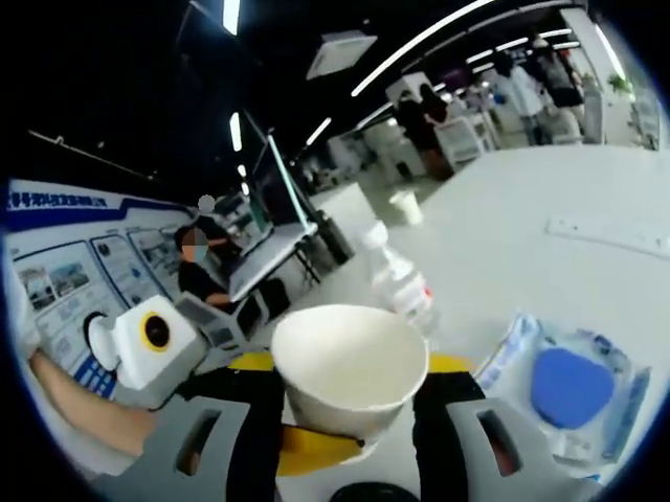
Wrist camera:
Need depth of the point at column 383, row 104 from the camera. ~3899mm
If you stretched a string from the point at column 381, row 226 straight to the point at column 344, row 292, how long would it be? ~311mm
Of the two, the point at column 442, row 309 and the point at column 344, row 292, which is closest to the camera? the point at column 442, row 309
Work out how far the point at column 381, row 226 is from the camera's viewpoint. ~214mm
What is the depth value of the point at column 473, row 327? ~243mm
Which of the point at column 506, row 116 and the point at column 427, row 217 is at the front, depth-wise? the point at column 427, row 217
